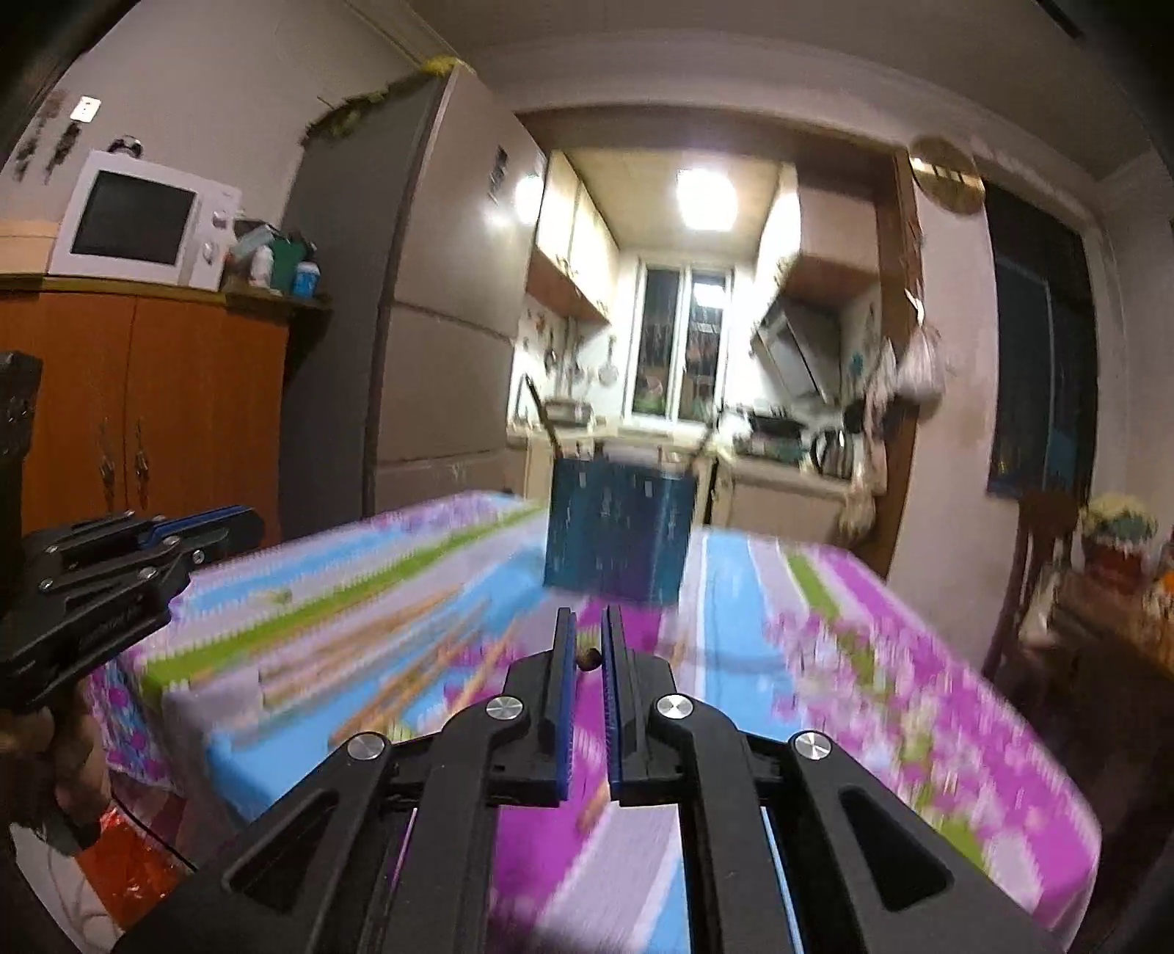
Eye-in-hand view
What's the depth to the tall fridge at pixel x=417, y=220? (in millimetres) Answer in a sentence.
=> The distance from the camera to the tall fridge at pixel x=417, y=220 is 798 millimetres.
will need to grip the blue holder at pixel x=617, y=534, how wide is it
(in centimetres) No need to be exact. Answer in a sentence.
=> The blue holder at pixel x=617, y=534 has a width of 14 centimetres.
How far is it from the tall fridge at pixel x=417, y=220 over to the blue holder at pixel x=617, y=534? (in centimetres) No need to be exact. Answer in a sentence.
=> Taking depth into account, the tall fridge at pixel x=417, y=220 and the blue holder at pixel x=617, y=534 are 84 centimetres apart.
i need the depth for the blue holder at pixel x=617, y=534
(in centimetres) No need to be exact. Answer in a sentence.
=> From the lens, the blue holder at pixel x=617, y=534 is about 44 centimetres away.
